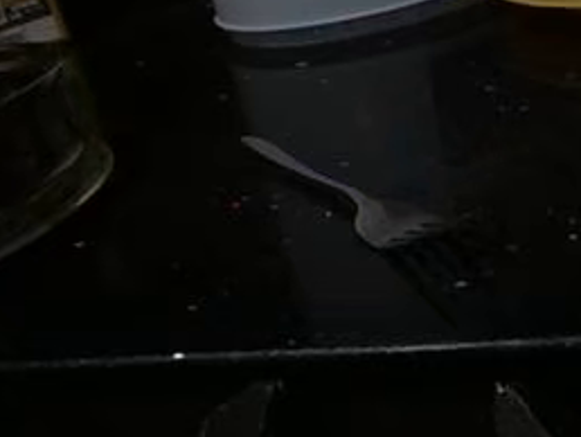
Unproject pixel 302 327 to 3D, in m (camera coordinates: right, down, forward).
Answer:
(0.004, 0.031, 0.256)

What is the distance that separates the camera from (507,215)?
28.7 cm

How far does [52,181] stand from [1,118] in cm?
3.6

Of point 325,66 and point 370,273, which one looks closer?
point 370,273

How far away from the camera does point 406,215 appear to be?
0.30 m

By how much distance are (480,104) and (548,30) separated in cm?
10.0

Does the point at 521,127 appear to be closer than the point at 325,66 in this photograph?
Yes

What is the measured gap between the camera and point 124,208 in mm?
383

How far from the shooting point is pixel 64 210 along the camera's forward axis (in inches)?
14.83

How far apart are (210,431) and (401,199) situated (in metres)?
0.24

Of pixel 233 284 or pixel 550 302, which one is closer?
pixel 550 302

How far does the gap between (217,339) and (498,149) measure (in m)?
0.14

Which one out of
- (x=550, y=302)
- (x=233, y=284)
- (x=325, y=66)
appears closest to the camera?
(x=550, y=302)

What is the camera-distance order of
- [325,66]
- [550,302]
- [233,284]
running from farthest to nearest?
[325,66], [233,284], [550,302]

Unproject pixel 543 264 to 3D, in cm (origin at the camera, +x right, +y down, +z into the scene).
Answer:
(7.2, 1.3, 25.4)

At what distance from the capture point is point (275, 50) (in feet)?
1.89

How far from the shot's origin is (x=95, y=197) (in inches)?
15.96

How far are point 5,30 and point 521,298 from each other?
2.164 ft

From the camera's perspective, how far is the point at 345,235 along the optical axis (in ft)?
1.00

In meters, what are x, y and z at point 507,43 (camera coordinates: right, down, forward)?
(0.109, -0.088, 0.458)

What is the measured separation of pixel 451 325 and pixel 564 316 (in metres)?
0.03

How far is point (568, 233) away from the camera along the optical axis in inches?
10.51

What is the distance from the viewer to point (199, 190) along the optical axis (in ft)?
1.25
